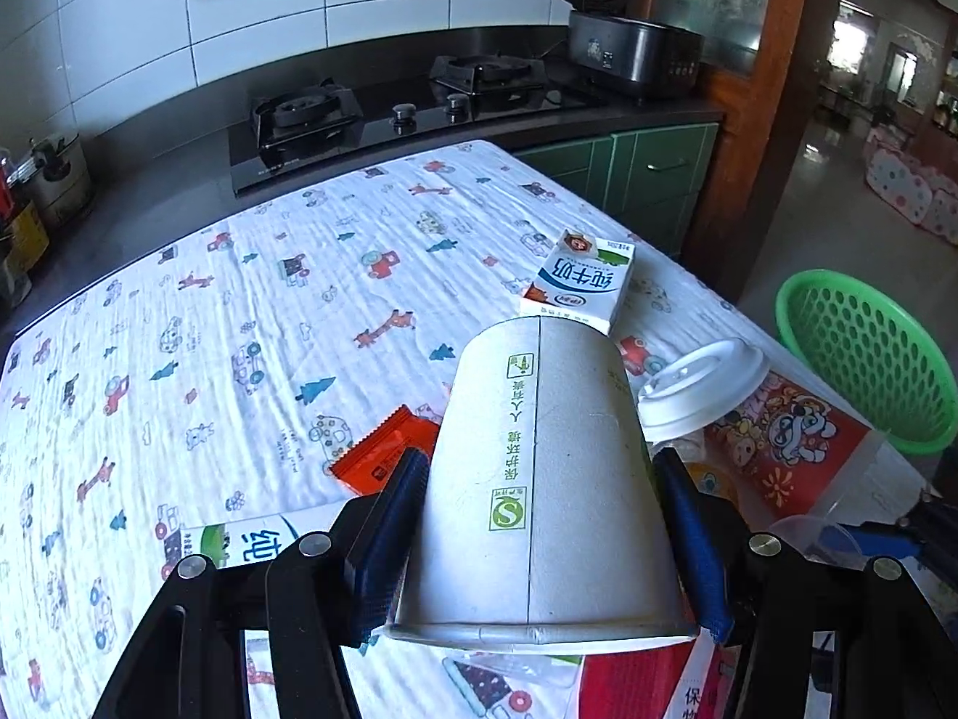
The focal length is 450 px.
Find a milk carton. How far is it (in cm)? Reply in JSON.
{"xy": [579, 284], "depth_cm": 32.9}
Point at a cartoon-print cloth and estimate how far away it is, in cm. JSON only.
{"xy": [196, 388], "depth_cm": 27.3}
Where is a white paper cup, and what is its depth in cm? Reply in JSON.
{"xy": [543, 546], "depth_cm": 7.4}
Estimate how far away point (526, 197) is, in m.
0.492
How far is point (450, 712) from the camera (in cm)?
15.9
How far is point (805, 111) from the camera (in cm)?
99.3
